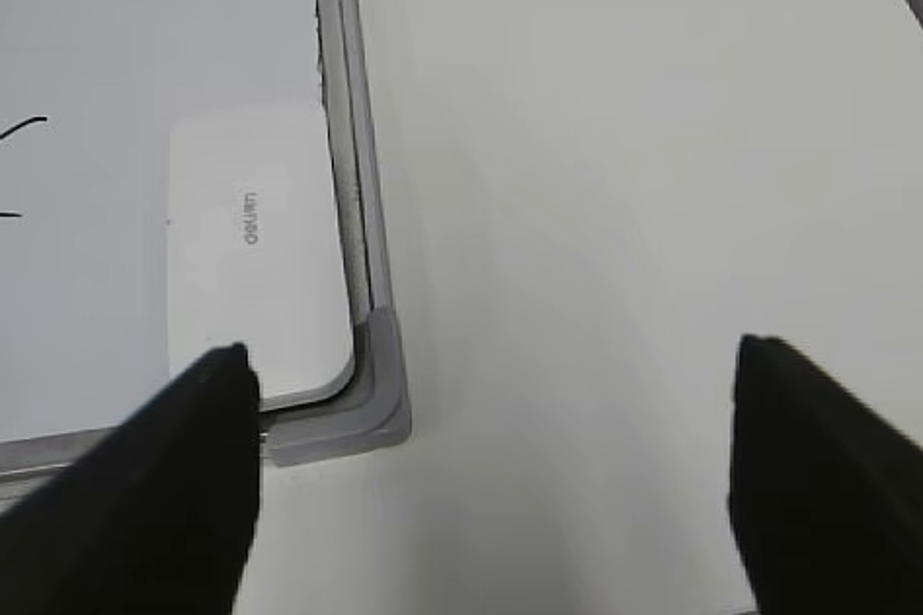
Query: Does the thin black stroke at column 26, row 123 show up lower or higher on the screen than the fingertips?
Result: The thin black stroke at column 26, row 123 is higher in the image.
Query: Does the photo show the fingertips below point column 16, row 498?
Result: No.
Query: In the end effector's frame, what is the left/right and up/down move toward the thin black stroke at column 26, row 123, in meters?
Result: To line the gripper up with the thin black stroke at column 26, row 123 in its own frame, it should move 0.195 meters left and 0.066 meters down.
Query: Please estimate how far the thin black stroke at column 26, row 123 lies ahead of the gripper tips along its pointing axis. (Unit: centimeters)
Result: Looks like 29.7 centimeters.
